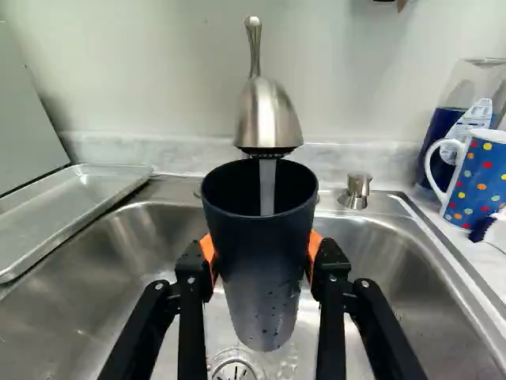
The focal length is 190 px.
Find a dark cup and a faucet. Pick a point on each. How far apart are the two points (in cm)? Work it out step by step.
Dark cup: at (261, 249), depth ≈ 10.3 cm
Faucet: at (353, 195), depth ≈ 35.3 cm
Offset across the image ≈ 17.6 cm
Depth offset = 35.3 - 10.3 = 25.0 cm
Straight-line distance = √(offset across the image² + depth offset²) = √(17.6² + 25.0²) = 30.6 cm
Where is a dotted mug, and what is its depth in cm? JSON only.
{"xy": [475, 194], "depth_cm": 27.1}
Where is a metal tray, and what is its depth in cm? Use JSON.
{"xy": [46, 211], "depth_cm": 35.2}
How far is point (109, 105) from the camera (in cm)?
44.5
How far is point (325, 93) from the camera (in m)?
0.38
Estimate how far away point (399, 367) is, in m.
0.08
